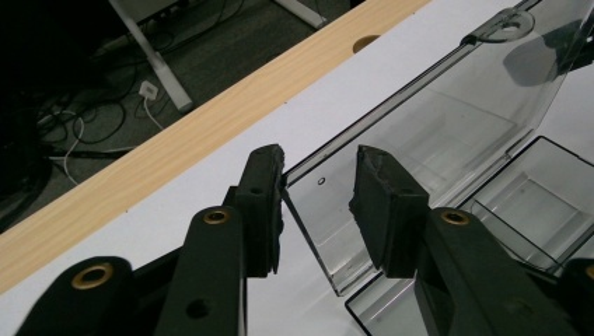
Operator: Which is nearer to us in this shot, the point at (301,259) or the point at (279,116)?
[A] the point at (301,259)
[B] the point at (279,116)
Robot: [A]
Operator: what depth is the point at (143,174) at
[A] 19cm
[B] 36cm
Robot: [B]
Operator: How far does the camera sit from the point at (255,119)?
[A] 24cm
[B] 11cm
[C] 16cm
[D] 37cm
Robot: [D]
